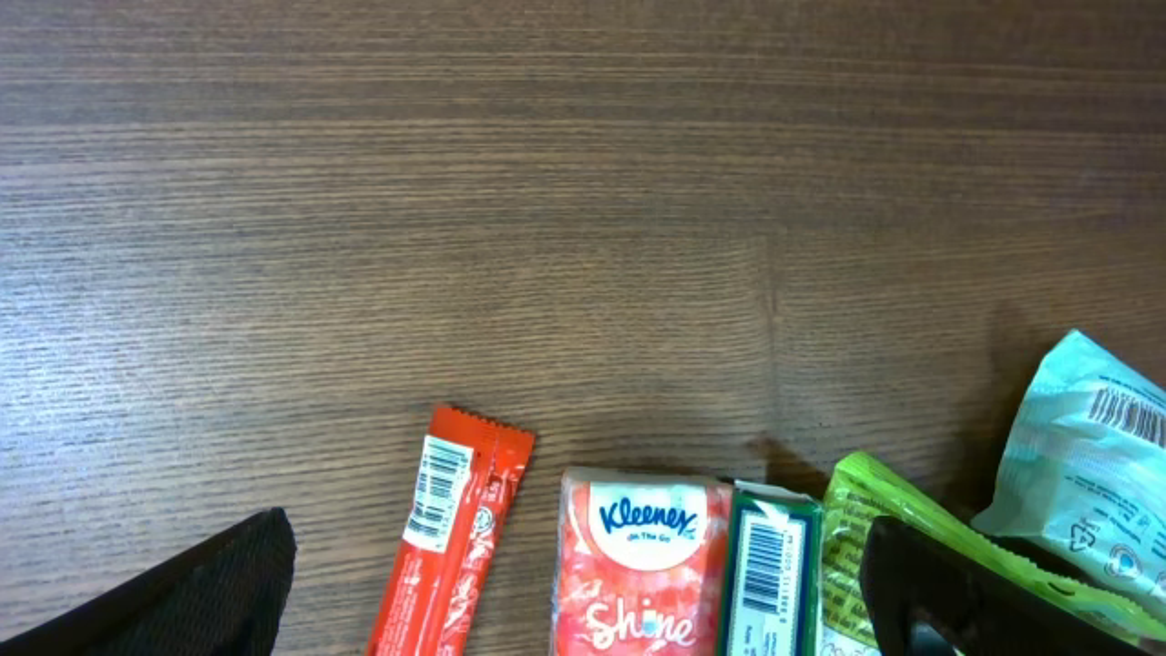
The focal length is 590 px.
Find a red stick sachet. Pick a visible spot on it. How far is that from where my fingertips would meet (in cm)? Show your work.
Where the fingertips would meet: pixel (576, 543), depth ≈ 9.5 cm
Red stick sachet: pixel (476, 454), depth ≈ 18.9 cm
Forward = object depth - fingertip depth = 18.9 - 9.5 = 9.4 cm
Right of the fingertips ≈ -3.2 cm
Down from the fingertips ≈ 0.6 cm
Distance = sqrt(forward^2 + right^2 + down^2) = sqrt(9.4^2 + (-3.2)^2 + 0.6^2) = 9.9 cm
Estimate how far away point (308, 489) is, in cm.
18.8
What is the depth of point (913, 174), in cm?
23.6
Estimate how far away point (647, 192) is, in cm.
21.7
